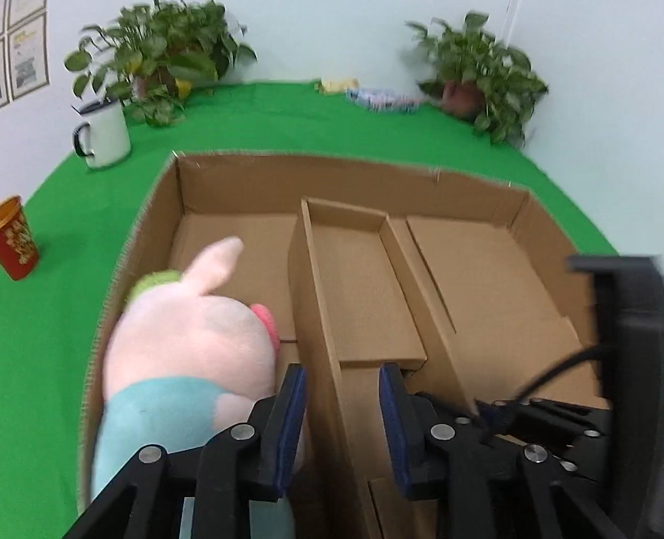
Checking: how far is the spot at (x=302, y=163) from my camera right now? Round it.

I'd estimate 12 in.

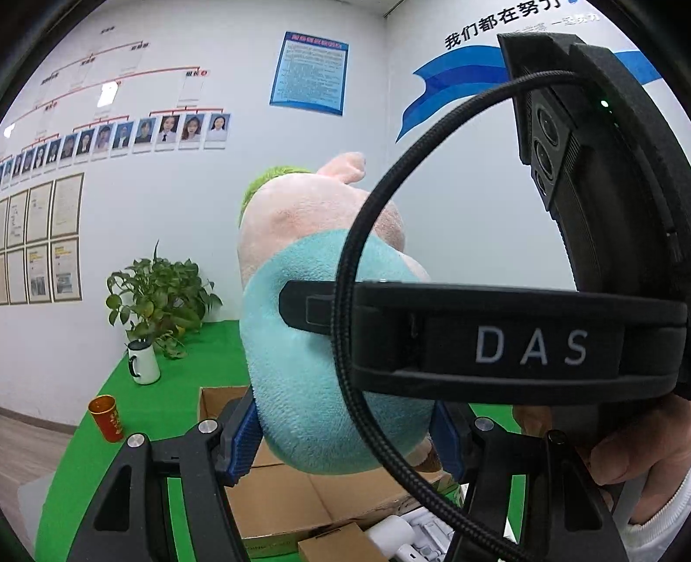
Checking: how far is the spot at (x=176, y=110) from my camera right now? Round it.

I'd estimate 37 in.

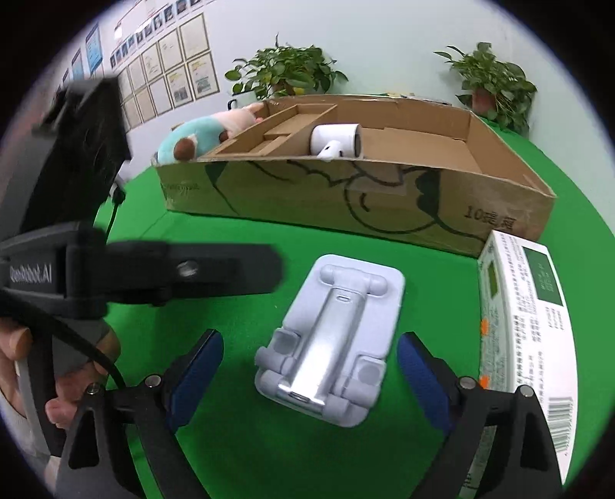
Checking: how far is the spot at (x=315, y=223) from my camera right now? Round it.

I'd estimate 8 in.

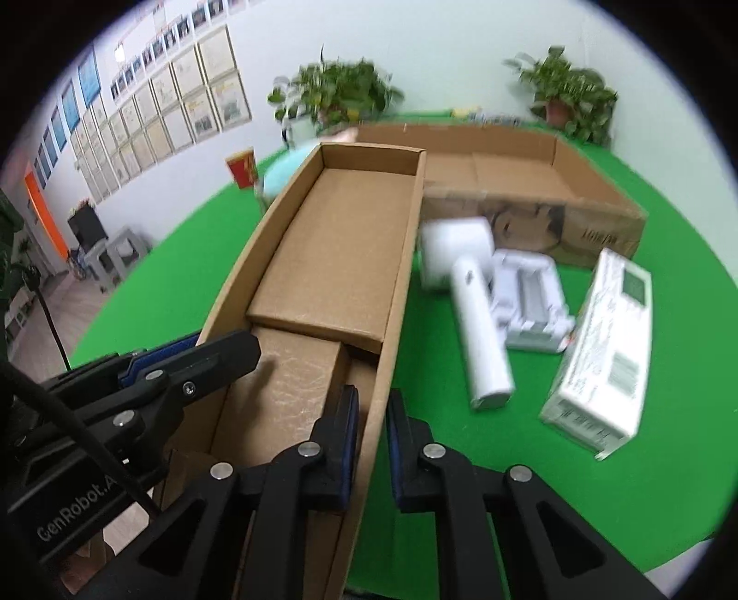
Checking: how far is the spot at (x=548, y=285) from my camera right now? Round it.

I'd estimate 8 in.

